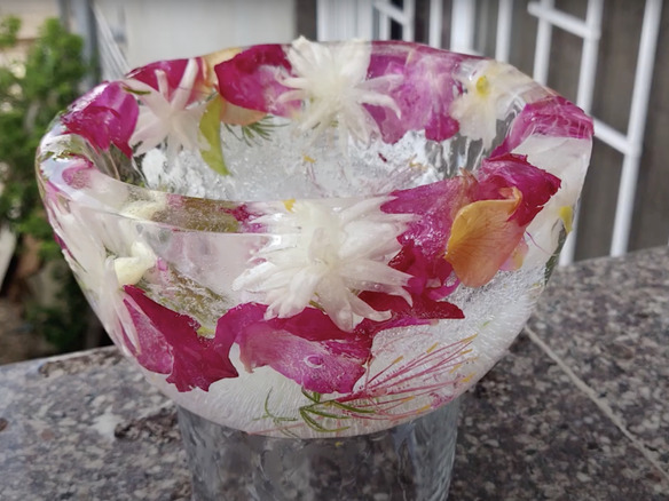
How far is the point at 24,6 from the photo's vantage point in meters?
2.63

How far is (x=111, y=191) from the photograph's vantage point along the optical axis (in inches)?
14.4

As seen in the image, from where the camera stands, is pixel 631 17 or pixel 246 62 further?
pixel 631 17

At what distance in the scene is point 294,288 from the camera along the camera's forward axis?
0.33 meters

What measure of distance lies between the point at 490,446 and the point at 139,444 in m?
0.21

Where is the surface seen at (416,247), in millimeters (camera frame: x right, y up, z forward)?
(31, 1, 341)

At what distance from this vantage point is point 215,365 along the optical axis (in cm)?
37

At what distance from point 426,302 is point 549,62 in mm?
1268

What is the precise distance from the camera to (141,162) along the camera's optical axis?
1.62ft

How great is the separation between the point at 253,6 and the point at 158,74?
1686mm

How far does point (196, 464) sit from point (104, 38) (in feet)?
6.28

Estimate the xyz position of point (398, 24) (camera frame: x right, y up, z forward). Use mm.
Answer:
(145, 517, 2029)

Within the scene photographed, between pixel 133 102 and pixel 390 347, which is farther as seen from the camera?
pixel 133 102

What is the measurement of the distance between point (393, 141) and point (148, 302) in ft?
0.75

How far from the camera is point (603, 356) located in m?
0.60

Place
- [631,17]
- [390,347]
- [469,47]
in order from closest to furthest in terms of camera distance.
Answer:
[390,347]
[631,17]
[469,47]

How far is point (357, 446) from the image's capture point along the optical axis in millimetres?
453

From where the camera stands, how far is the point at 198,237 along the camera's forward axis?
34 centimetres

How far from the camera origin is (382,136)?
0.54 meters

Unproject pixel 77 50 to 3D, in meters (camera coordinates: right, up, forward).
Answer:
(-0.59, 0.46, 2.04)

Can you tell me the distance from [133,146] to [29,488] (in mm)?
204

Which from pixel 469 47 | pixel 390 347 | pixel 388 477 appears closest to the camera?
pixel 390 347

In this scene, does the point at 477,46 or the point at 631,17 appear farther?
the point at 477,46
